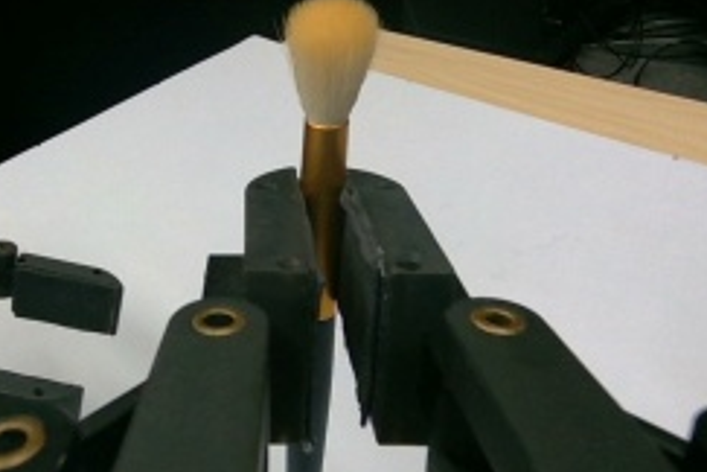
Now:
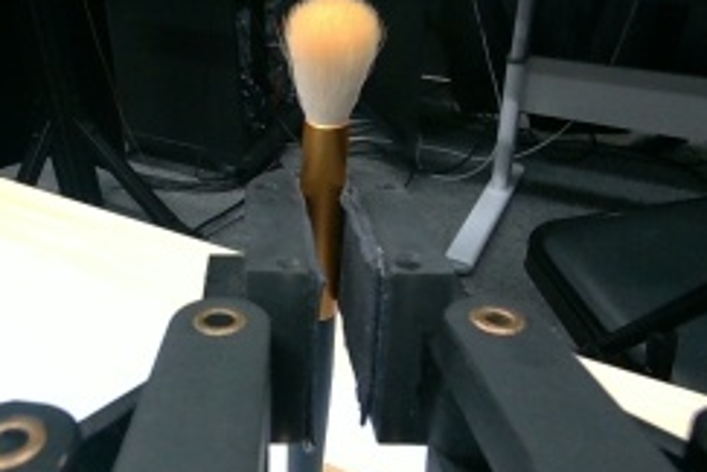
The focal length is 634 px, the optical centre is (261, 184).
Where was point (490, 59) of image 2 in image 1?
out of view
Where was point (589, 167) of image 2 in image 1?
out of view
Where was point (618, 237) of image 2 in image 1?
out of view
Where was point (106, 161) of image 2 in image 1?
hidden
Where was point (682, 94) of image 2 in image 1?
out of view
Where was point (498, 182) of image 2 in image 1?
out of view
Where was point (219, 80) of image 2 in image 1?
out of view
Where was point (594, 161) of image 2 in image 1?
out of view
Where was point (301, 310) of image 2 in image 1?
on the gripper
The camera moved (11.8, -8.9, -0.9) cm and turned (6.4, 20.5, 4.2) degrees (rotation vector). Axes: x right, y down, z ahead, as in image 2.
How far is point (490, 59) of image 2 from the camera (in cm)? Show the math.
In image 1: out of view, so can't triangulate
Depth ~ 176.8 cm
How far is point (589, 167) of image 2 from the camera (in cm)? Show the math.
In image 1: out of view, so can't triangulate
Depth ~ 177.9 cm
